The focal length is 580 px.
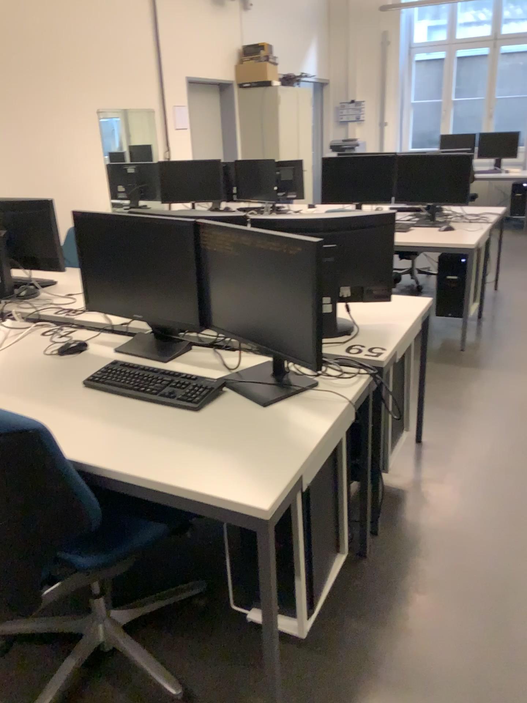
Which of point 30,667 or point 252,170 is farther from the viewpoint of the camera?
point 252,170

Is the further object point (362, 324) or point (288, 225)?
point (362, 324)

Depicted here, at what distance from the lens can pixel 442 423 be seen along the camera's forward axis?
3.03 m

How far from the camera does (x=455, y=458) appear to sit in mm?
2707

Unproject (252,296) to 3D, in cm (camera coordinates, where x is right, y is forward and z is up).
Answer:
(-3, 173, 14)

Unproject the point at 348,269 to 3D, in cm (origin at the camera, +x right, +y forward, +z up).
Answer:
(33, 224, 29)

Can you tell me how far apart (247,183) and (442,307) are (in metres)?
1.92

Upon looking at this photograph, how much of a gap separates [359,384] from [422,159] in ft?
9.95

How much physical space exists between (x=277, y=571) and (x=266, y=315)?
2.42 ft

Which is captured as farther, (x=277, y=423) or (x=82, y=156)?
(x=82, y=156)

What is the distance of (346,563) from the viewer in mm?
2088

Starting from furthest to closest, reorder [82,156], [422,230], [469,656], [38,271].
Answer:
[82,156]
[422,230]
[38,271]
[469,656]

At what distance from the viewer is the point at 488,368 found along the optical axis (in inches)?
146

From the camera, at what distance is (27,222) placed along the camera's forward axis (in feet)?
9.41

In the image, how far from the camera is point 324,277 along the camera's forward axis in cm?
225

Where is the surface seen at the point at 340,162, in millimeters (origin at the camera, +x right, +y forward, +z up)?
(616, 4594, 1435)

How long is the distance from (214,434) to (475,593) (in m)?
1.09

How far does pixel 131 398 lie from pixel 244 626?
814 mm

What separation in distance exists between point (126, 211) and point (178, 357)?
54cm

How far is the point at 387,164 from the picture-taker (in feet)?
14.5

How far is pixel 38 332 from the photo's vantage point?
2.41 m

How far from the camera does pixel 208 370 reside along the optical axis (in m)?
1.94

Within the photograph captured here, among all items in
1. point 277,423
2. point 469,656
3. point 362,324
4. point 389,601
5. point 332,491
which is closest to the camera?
point 277,423
